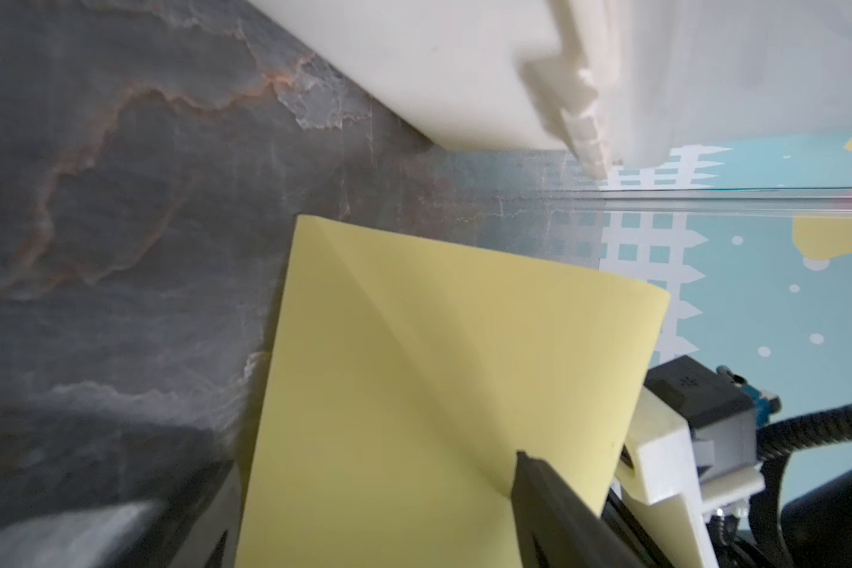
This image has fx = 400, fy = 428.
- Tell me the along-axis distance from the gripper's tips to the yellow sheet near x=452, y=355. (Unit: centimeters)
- 1.5 centimeters
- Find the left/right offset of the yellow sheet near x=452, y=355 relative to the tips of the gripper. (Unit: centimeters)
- 2.0 centimeters to the right
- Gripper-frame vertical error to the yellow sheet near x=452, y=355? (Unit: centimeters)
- 2.6 centimeters up
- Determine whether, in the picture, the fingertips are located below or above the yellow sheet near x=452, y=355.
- below
